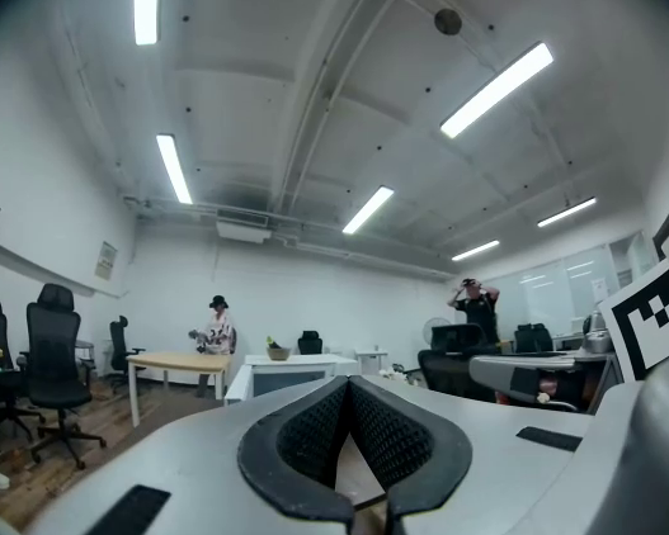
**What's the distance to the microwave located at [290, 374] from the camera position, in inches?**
25.8 in.

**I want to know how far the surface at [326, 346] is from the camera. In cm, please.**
373.7 cm.

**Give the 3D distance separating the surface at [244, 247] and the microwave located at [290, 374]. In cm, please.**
364.6 cm.

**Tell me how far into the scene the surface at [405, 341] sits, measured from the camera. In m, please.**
4.453 m.

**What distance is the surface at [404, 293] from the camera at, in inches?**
192.8 in.

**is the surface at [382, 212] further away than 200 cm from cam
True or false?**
True.

